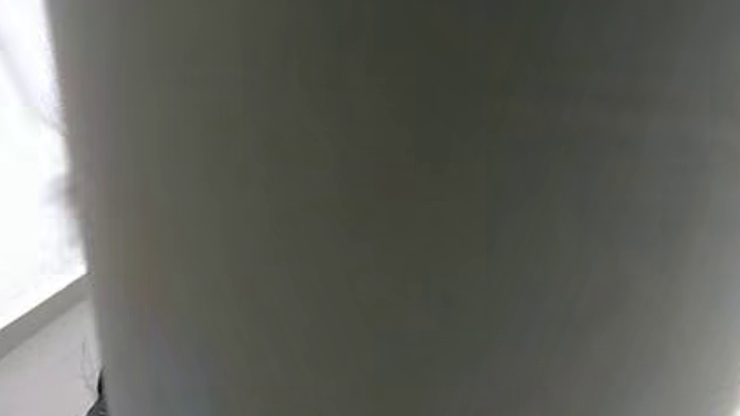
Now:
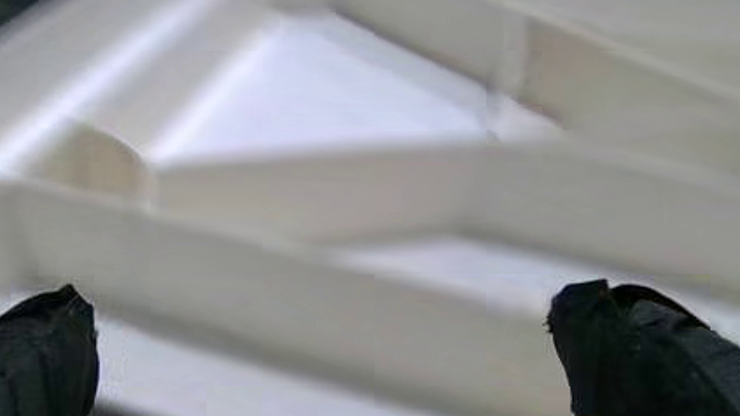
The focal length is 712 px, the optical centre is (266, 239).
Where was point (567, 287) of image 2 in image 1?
on the gripper
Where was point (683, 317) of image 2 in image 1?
on the gripper
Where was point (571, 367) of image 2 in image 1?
on the gripper
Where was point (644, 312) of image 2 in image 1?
on the gripper
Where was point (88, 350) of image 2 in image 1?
on the gripper
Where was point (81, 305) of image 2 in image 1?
on the gripper
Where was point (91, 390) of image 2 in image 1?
on the gripper
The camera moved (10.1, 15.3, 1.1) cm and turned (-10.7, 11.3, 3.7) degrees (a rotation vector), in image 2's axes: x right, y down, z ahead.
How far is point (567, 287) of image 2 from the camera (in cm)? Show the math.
Same point in image 1: it moves with the camera, so can't triangulate
Depth ≈ 10.3 cm
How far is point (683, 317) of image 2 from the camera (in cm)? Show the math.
Same point in image 1: it moves with the camera, so can't triangulate
Depth ≈ 8.4 cm
